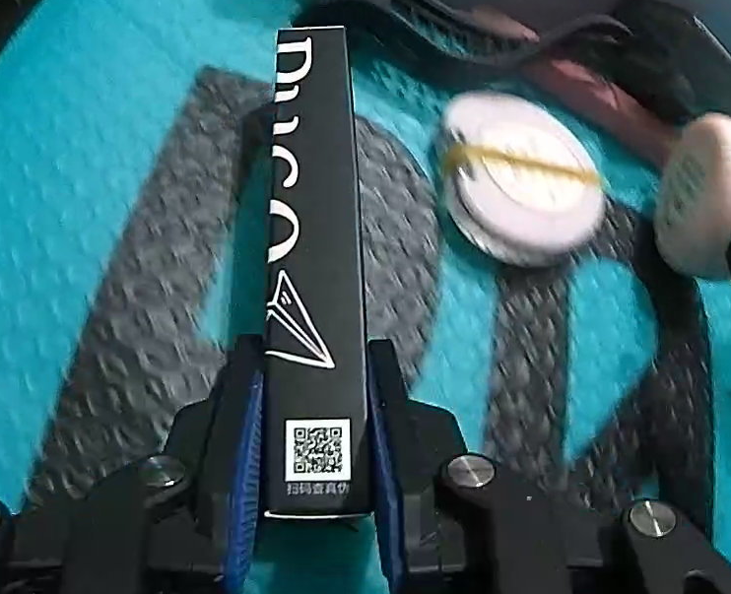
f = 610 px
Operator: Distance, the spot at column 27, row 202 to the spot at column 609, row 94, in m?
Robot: 0.19 m.
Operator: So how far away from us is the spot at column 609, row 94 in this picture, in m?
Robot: 0.19 m.
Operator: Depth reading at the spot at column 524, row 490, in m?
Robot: 0.08 m.
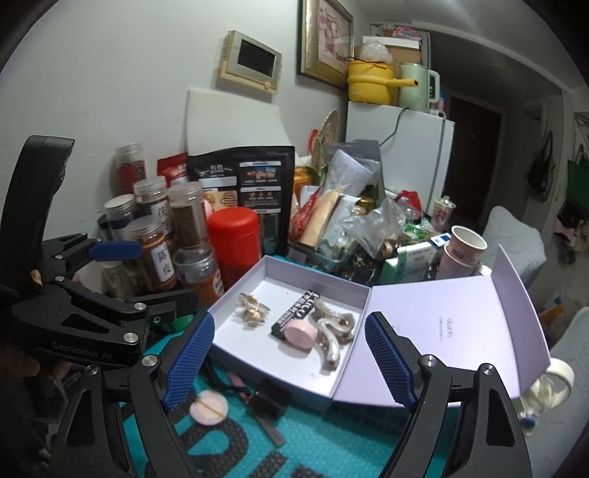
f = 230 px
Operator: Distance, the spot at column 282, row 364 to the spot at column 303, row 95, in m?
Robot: 0.88 m.
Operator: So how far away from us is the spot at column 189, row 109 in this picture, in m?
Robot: 0.41 m.
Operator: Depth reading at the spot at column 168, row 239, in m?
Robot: 0.36 m.
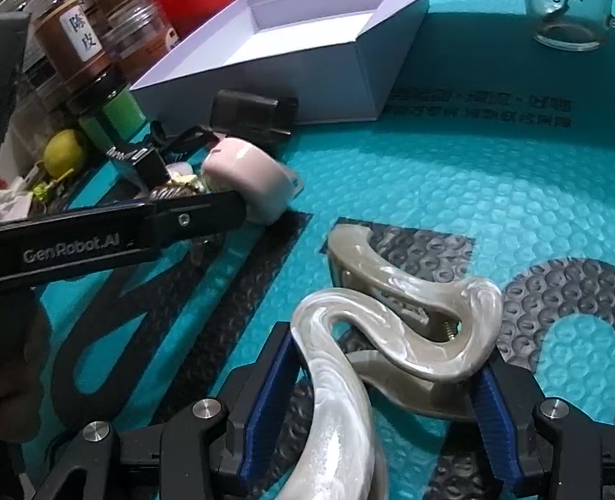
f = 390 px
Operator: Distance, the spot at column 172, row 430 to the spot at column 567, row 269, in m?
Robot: 0.15 m.
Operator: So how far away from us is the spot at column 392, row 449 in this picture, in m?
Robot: 0.12 m.
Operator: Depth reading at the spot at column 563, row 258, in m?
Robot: 0.14 m.
